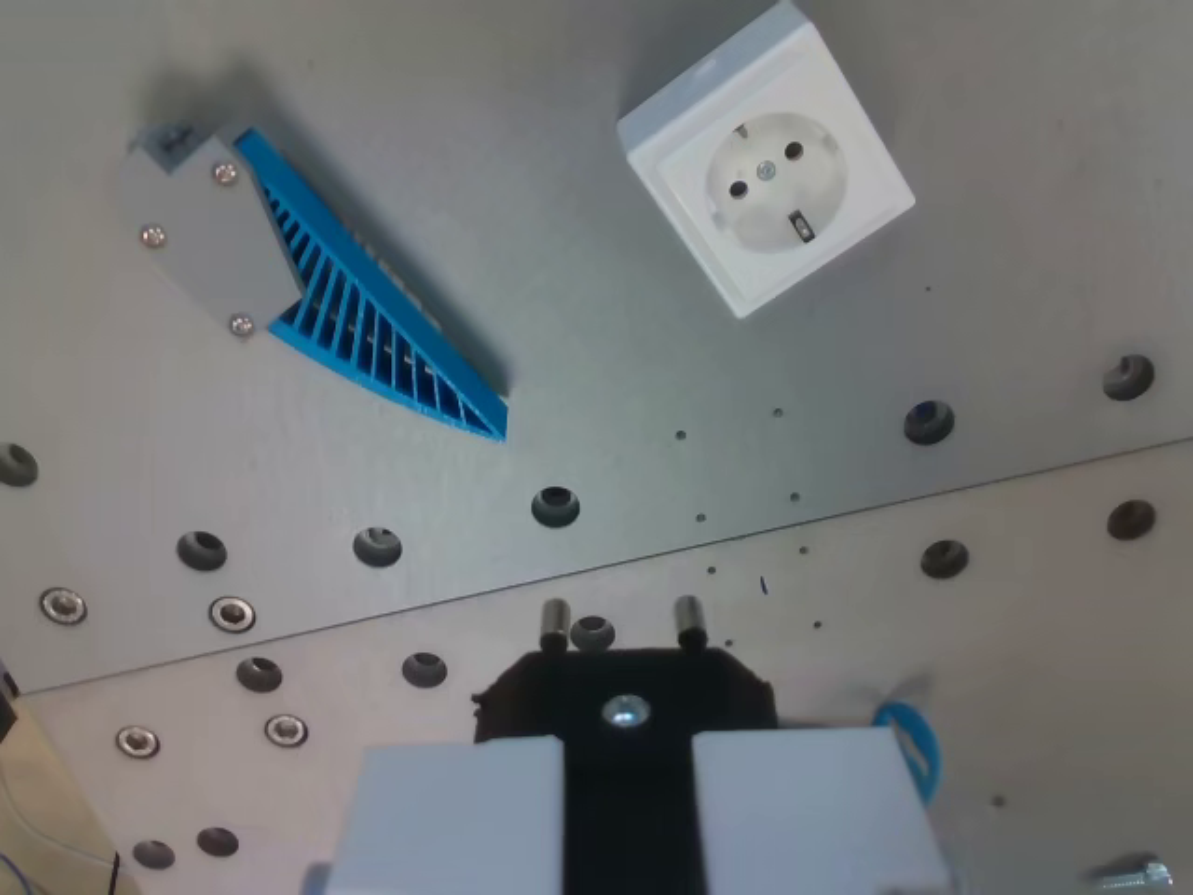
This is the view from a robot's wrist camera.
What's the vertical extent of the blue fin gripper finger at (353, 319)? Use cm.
3.4 cm
